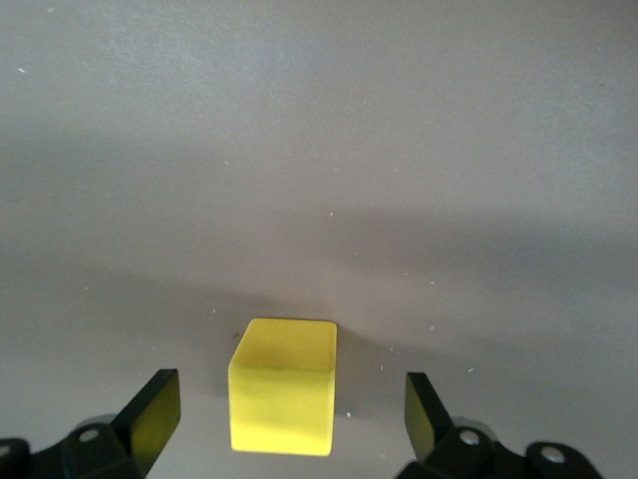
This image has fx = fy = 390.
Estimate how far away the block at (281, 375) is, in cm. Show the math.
Physical span ≈ 6.7 cm
Endpoints: (278, 453), (284, 318)
Apparent span = √((284 − 278)² + (453 − 318)²) = 135 px
Distance = focal length × physical span / apparent span = 390 × 6.7 / 135 = 19.4 cm
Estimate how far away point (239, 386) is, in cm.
17.7
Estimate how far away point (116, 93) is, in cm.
19.8
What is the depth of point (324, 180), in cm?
20.2
